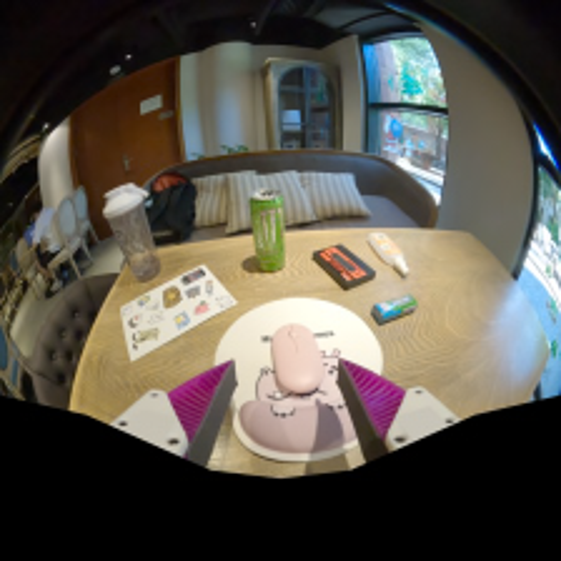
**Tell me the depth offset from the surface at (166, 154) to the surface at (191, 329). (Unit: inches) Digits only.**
-72.8

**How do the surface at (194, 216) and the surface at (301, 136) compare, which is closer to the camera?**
surface at (194, 216)

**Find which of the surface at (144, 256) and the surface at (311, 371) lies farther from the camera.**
surface at (144, 256)

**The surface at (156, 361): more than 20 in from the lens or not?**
no

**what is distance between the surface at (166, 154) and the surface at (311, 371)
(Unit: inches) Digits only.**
117.6

